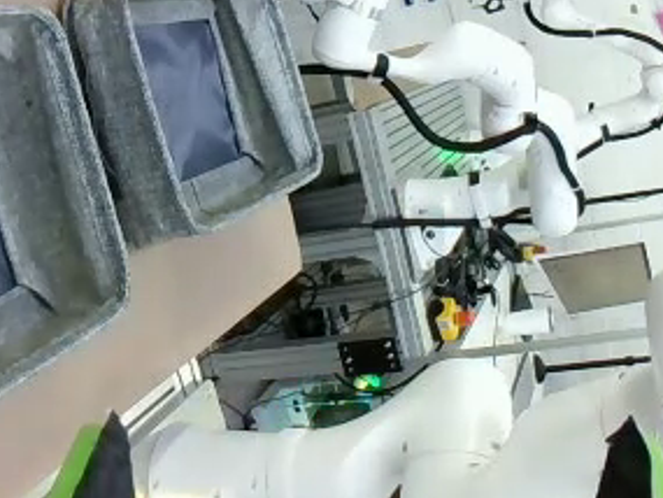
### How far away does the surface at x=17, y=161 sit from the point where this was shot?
57.6 centimeters.

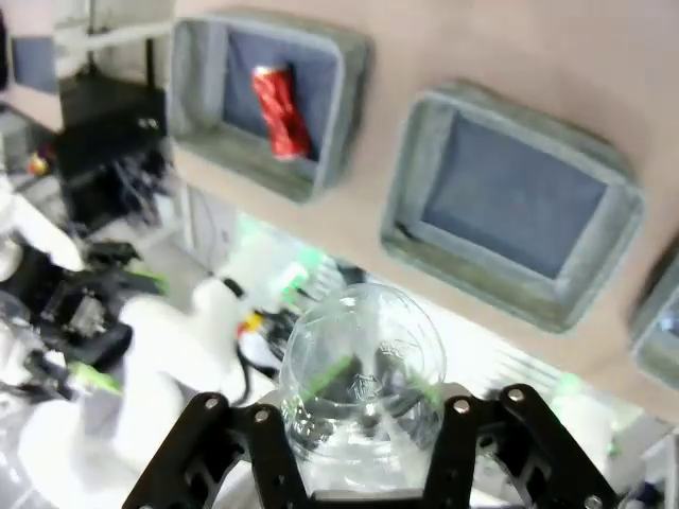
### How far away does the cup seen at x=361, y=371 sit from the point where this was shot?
11.4 centimeters.

